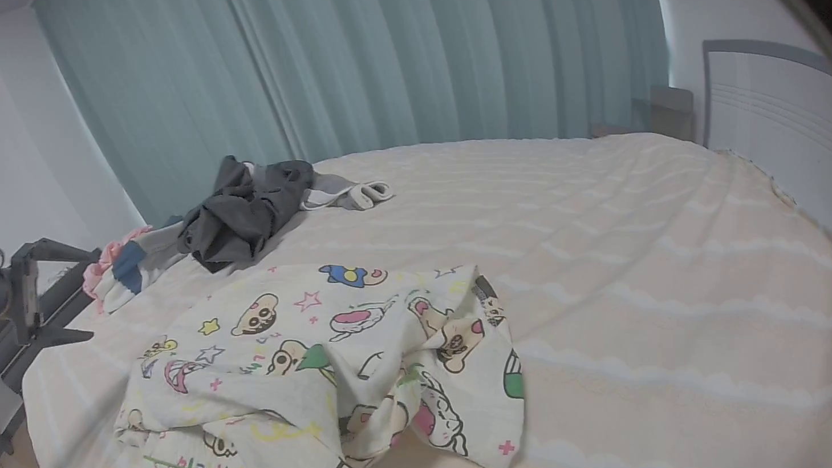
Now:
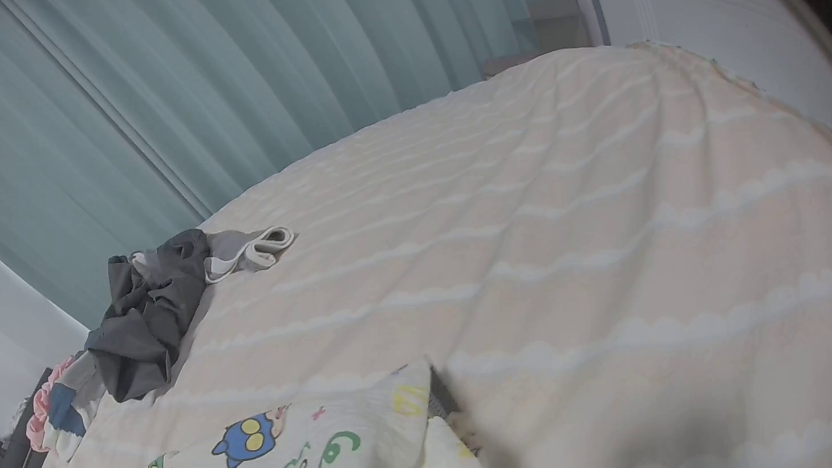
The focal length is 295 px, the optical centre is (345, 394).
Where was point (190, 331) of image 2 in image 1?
[278, 235]
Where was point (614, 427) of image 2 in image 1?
[593, 332]
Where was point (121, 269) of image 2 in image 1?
[236, 166]
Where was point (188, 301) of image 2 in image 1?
[285, 212]
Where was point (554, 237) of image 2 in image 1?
[587, 242]
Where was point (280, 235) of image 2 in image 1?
[382, 189]
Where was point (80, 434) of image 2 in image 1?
[135, 291]
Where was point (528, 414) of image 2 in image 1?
[539, 314]
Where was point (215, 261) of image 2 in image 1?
[316, 192]
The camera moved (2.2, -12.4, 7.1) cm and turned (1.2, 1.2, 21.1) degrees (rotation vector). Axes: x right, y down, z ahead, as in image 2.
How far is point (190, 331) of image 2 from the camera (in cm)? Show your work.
In image 1: (278, 235)
Lens distortion: too large to triangulate
Depth by eye ≈ 46.6 cm
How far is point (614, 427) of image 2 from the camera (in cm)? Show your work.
In image 1: (593, 332)
Lens distortion: too large to triangulate
Depth by eye ≈ 11.6 cm
